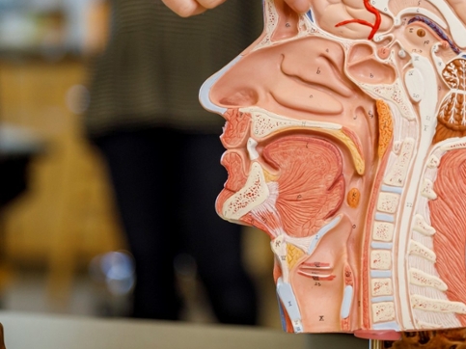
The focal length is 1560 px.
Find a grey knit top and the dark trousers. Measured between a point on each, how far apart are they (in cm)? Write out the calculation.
Grey knit top: at (146, 25), depth ≈ 267.2 cm
Dark trousers: at (177, 221), depth ≈ 276.2 cm
Difference in the image plane ≈ 34.3 cm
Depth difference = 276.2 - 267.2 = 9.0 cm
Distance = sqrt(difference in the image plane^2 + depth difference^2) = sqrt(34.3^2 + 9.0^2) = 35.5 cm
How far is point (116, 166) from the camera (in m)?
2.65
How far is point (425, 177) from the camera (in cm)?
120.4
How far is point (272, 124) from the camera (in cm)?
119.3
